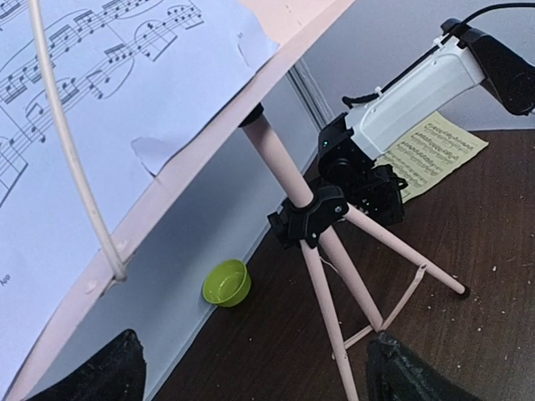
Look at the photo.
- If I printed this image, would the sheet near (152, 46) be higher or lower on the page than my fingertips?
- Higher.
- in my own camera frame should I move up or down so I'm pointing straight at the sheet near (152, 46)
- Up.
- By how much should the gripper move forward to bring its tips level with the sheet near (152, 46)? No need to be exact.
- ~6 cm.
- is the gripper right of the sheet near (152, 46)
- Yes.
